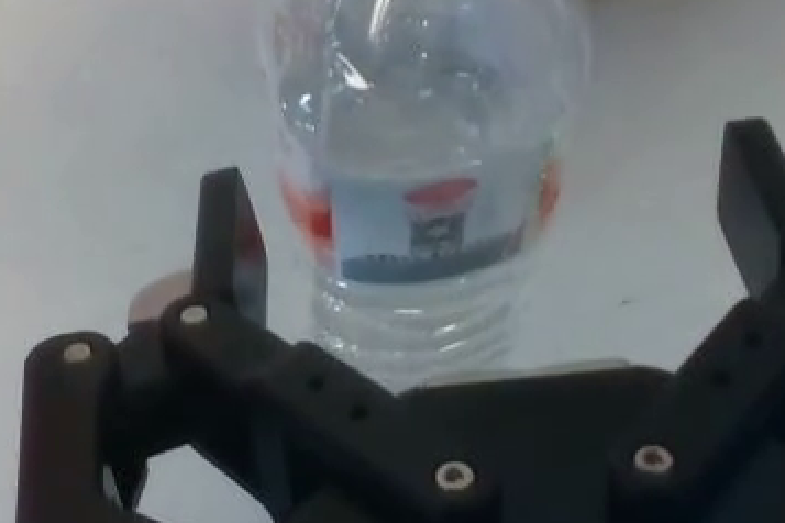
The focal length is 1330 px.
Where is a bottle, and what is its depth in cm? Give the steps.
Pixel: (427, 86)
Edges: (273, 95), (575, 95)
Apparent size = 575 - 273 = 302 px
Physical size ≈ 5.6 cm
Distance from the camera = focal length · physical size / apparent size = 1330 · 5.6 / 302 = 24.7 cm
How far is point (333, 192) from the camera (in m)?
0.259
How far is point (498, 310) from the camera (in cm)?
32.1
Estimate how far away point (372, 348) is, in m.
0.327
